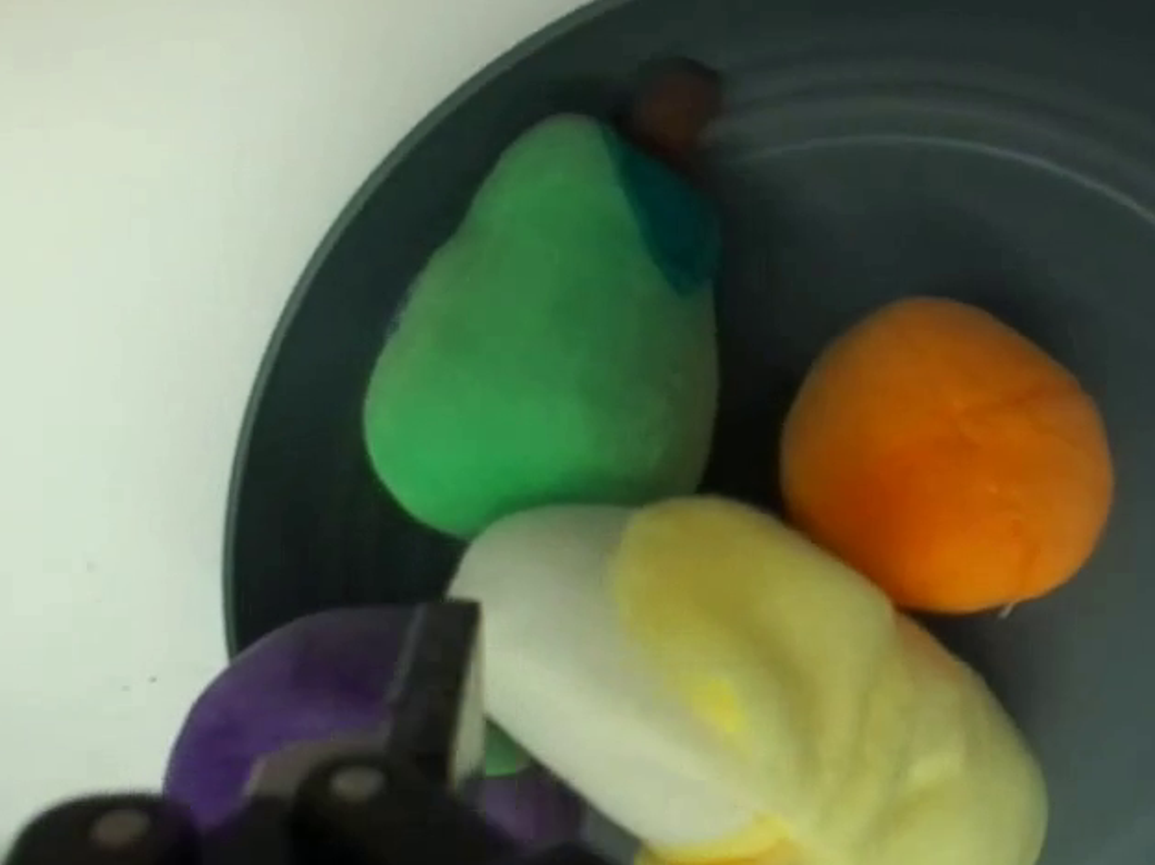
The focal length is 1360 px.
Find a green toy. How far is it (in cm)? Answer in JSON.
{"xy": [538, 407], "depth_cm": 21.6}
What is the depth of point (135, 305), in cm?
28.6
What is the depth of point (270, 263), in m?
0.280
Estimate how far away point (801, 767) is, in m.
0.195
